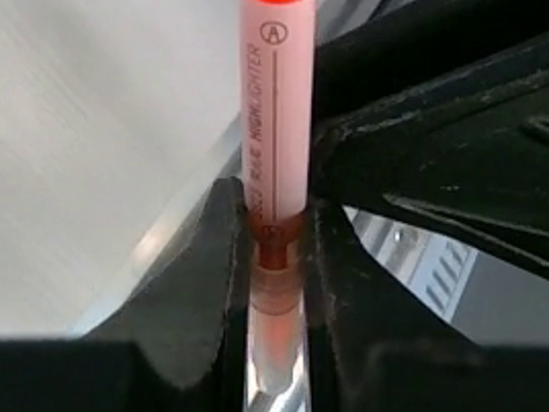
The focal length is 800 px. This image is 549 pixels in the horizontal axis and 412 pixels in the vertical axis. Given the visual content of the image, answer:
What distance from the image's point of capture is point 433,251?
0.44 m

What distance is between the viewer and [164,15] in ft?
1.11

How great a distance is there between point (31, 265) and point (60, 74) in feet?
0.23

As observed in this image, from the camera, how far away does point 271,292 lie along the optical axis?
13.1 centimetres

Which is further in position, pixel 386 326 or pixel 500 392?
pixel 386 326

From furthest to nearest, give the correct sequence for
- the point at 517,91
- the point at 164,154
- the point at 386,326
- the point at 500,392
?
the point at 164,154 → the point at 517,91 → the point at 386,326 → the point at 500,392

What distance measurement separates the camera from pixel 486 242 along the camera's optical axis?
5.74 inches

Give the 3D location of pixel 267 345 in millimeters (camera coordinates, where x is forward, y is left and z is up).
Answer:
(135, 1, -22)

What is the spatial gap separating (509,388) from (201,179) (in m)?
0.31

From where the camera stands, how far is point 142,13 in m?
0.33

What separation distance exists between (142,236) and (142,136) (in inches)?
1.58

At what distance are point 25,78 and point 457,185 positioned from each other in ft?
0.66

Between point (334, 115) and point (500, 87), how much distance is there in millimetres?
31

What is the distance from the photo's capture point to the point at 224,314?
0.09m

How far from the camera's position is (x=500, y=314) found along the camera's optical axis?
1.573 feet

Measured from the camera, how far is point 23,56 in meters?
0.29

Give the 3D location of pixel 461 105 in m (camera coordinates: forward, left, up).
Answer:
(0.128, -0.031, 0.016)

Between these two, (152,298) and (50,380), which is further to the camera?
(152,298)

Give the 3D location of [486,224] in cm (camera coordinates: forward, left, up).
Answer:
(14.4, -3.8, -0.3)

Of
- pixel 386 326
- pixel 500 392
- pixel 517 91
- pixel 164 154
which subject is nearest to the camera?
pixel 500 392

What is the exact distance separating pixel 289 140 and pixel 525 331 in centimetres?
41.4

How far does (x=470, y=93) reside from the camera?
0.13m
